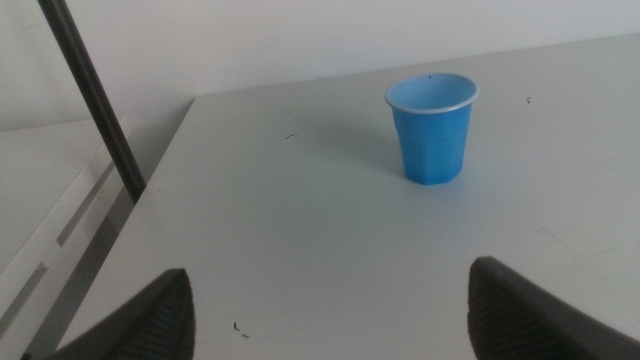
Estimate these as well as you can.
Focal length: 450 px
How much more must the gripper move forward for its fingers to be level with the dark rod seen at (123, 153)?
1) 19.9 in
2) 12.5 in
2

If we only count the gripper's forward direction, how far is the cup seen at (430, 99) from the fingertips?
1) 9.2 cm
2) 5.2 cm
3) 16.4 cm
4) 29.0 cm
4

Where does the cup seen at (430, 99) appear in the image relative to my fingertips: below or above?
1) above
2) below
1

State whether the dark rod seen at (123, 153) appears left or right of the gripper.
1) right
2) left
2

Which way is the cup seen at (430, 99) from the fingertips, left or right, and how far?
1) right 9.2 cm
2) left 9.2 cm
1

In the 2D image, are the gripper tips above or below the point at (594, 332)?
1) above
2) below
1

